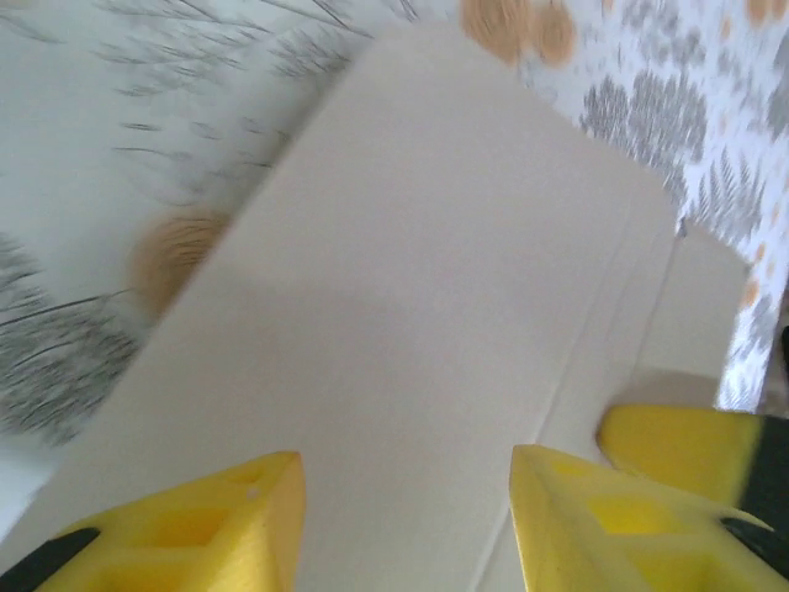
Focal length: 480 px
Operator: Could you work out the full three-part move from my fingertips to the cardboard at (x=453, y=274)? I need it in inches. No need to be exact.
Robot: Right: 1 in, then up: 0 in, then forward: 3 in
